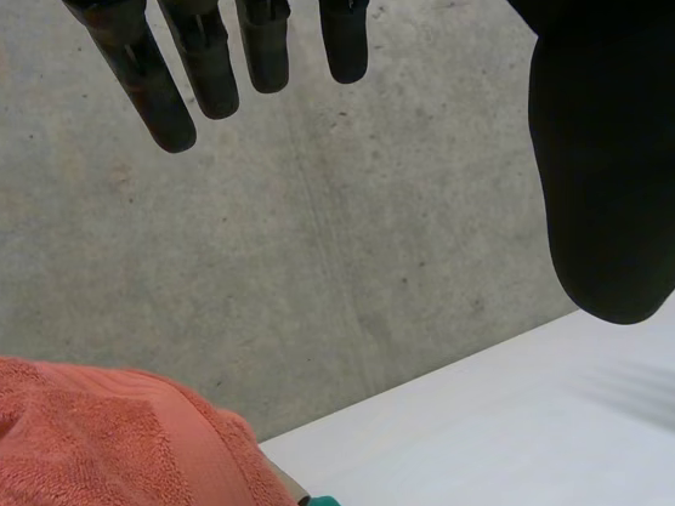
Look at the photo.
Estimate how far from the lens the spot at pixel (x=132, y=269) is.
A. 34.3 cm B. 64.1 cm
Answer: B
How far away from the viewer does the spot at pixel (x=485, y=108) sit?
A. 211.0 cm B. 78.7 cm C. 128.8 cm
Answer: B
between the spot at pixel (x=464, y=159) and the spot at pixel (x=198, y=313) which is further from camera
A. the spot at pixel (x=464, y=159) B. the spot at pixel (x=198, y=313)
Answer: A
